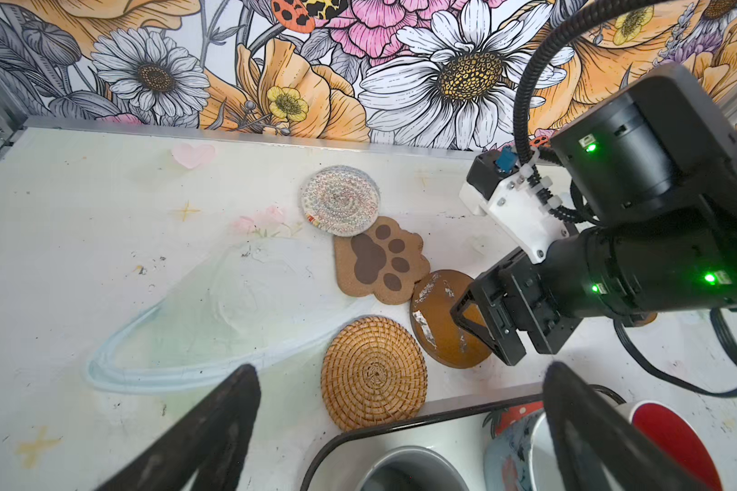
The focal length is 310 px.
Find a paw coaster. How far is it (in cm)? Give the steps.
Pixel: (382, 264)
Edge pixels: (336, 264), (425, 257)
Apparent size = √((425 - 336)² + (264 - 257)²) = 89 px
Real size ≈ 11.5 cm
Distance from the camera = focal length · real size / apparent size = 310 · 11.5 / 89 = 40.1 cm
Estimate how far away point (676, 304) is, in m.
0.172
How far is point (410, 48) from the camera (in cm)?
44.4
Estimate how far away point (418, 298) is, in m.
0.368
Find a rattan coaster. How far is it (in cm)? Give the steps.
Pixel: (373, 376)
Edge pixels: (320, 380), (424, 361)
Apparent size = √((424 - 320)² + (380 - 361)²) = 106 px
Real size ≈ 10.7 cm
Distance from the camera = focal length · real size / apparent size = 310 · 10.7 / 106 = 31.3 cm
